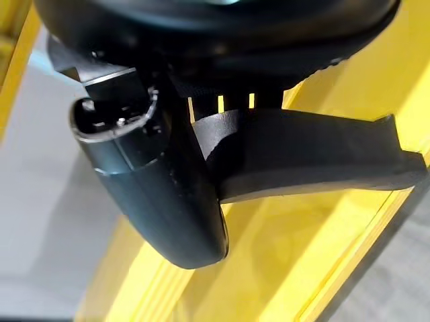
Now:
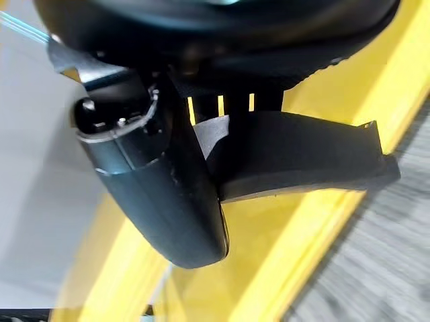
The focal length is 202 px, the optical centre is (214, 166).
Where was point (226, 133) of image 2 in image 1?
moved
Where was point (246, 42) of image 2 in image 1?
on the gripper
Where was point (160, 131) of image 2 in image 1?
on the gripper
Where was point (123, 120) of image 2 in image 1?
on the gripper
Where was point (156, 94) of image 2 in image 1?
on the gripper
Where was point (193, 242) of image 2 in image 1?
on the gripper
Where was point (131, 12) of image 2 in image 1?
on the gripper
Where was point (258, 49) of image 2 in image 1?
on the gripper
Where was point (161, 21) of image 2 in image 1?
on the gripper
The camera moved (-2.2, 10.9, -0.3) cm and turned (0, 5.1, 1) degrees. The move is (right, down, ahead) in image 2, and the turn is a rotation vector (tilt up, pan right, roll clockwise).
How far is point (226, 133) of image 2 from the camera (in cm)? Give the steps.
Same point in image 1: it moved, so can't triangulate
Depth ≈ 9.9 cm
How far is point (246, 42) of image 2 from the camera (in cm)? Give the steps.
Same point in image 1: it moves with the camera, so can't triangulate
Depth ≈ 5.4 cm
